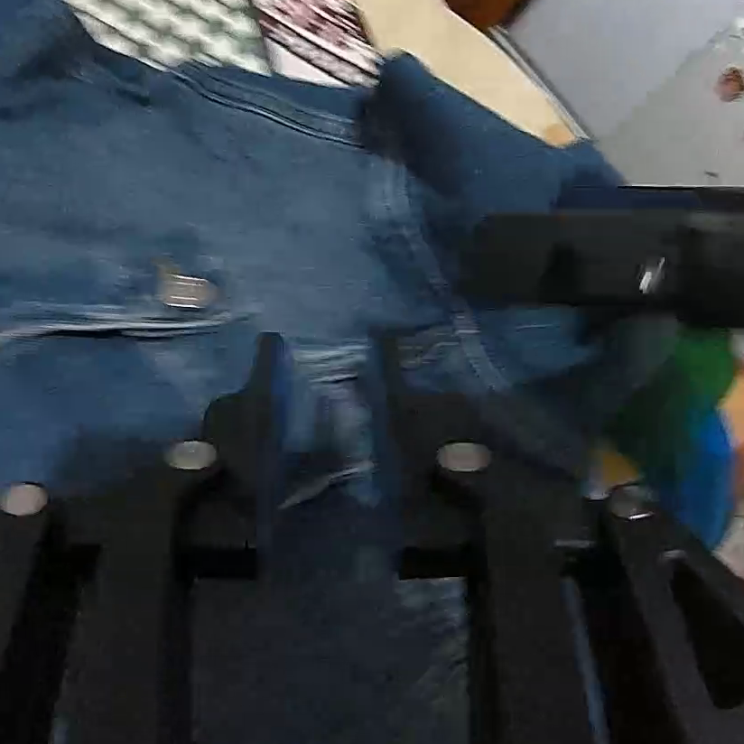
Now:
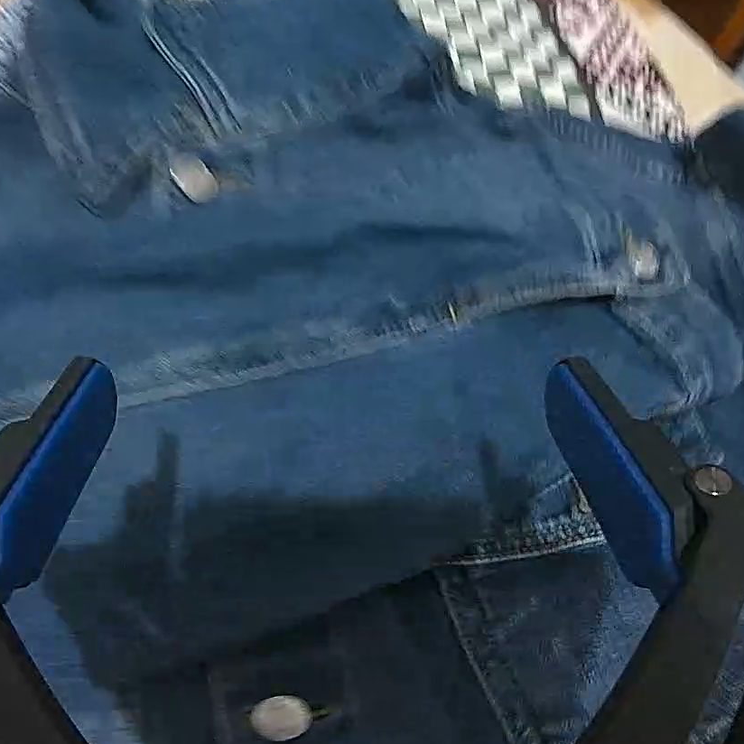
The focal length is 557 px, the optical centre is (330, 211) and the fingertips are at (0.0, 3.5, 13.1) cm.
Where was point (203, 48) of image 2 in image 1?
out of view
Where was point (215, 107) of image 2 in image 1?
out of view
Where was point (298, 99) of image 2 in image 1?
out of view
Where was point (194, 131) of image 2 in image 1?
out of view
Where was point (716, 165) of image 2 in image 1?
[385, 121]
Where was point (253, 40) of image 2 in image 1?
out of view
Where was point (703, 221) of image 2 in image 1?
[369, 184]
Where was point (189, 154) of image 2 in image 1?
out of view
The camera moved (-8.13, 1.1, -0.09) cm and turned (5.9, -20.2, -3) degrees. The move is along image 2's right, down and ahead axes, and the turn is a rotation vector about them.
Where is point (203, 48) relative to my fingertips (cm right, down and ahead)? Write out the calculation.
Same point in image 1: out of view, so can't triangulate
Depth ≈ 23.7 cm
Right of the camera ≈ -5.7 cm
Down from the camera ≈ -7.3 cm
Offset = (right, down, depth) − fingertips = (-5.7, -7.3, 23.7) − (0.0, 3.5, 13.1) = (-5.7, -10.8, 10.6) cm
If I closed now, would that point be between the fingertips? no
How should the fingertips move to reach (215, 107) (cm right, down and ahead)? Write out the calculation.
Same point in image 1: out of view, so can't triangulate
Depth ≈ 23.3 cm
Right of the camera = (x − centre x) × depth / focal length = (215 − 330) × 23.3 / 557 = -4.8 cm
Down from the camera = (y − centre y) × depth / focal length = (107 − 211) × 23.3 / 557 = -4.4 cm
Offset = (right, down, depth) − fingertips = (-4.8, -4.4, 23.3) − (0.0, 3.5, 13.1) = (-4.8, -7.9, 10.2) cm
If I closed now, would that point be between the fingertips? no
